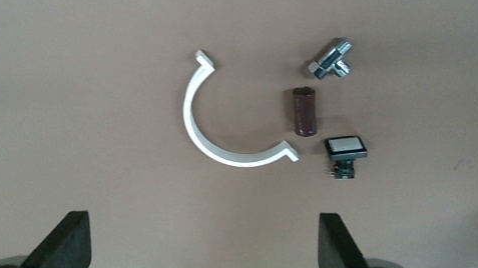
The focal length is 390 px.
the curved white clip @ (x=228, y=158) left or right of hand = Right.
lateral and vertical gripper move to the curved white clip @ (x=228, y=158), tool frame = 1.0 cm to the right, 6.8 cm down.
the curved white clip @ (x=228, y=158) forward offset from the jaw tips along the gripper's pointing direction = 37.0 cm.
